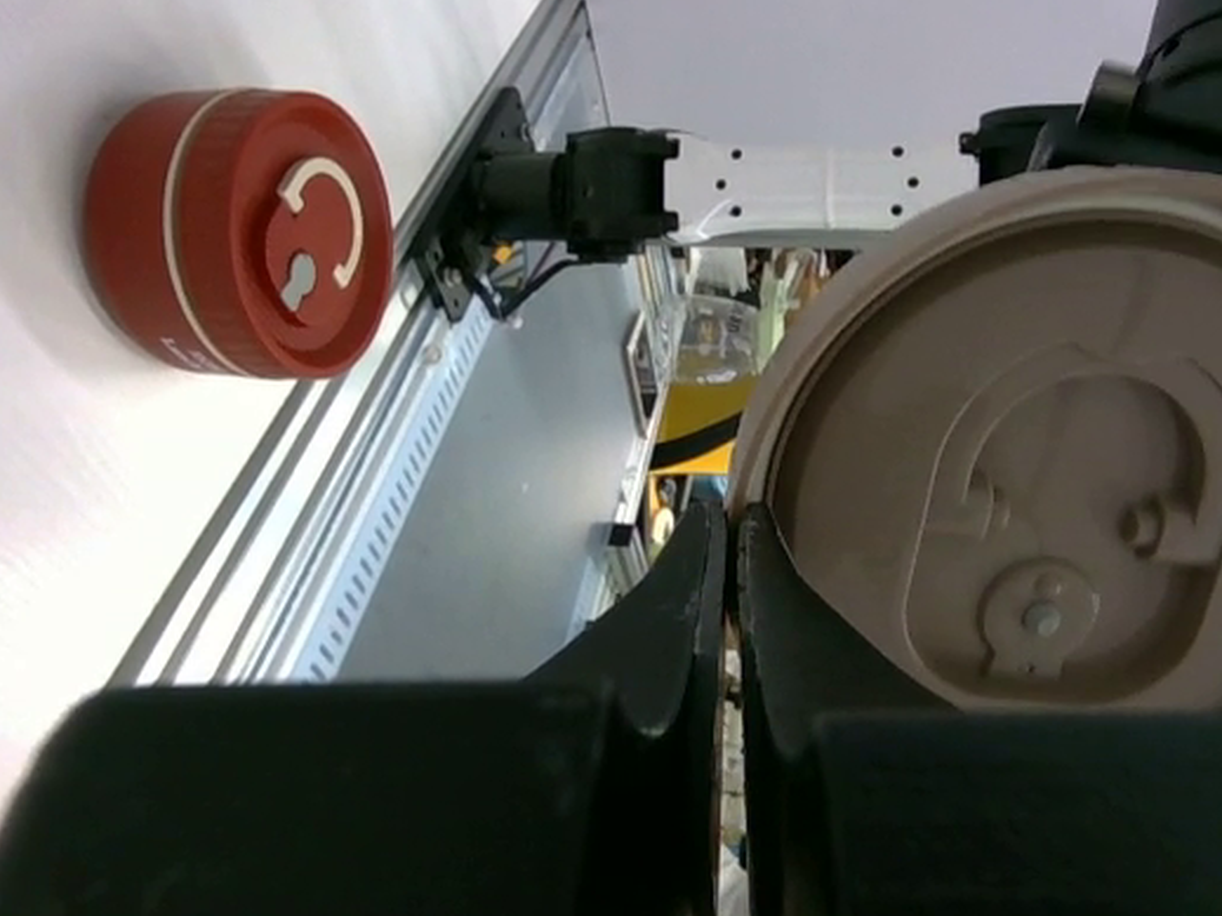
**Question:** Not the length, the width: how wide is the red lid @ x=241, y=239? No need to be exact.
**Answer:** 0.12m

